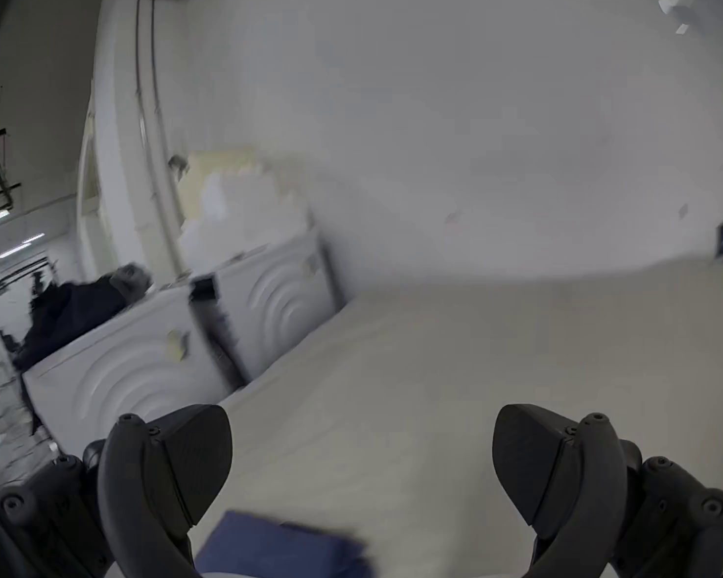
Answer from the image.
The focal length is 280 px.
Operator: Which of pixel x=296, y=290 and pixel x=440, y=373 is the camera farther from?
A: pixel x=296, y=290
B: pixel x=440, y=373
Robot: A
Operator: Work out how far pixel x=498, y=199 is from the camera's viewpoint.
A: 251.0 cm
B: 151.6 cm
C: 415.7 cm
D: 91.5 cm
Robot: D
Operator: Pixel x=278, y=129 nearer to the lens than pixel x=293, y=362?
A: No
B: Yes
Robot: A
Operator: i need the depth for pixel x=444, y=70
A: 130.3 cm
B: 79.4 cm
C: 48.4 cm
Robot: B
Operator: Find the real distance, not the image one, between pixel x=440, y=373 and pixel x=444, y=70.
A: 162.1 cm
B: 66.3 cm
C: 42.4 cm
D: 103.7 cm
Robot: D
Operator: Next, the distance between pixel x=498, y=199 and pixel x=558, y=284.
A: 60.7 cm
B: 38.2 cm
C: 96.6 cm
Robot: B
Operator: What is the distance between the camera and pixel x=558, y=284?
A: 122.8 cm
B: 182.3 cm
C: 82.7 cm
D: 270.7 cm
Robot: C
Operator: Tell me how far it is between pixel x=293, y=362 and pixel x=296, y=290.
A: 25.5 cm
B: 17.0 cm
C: 38.2 cm
Robot: C
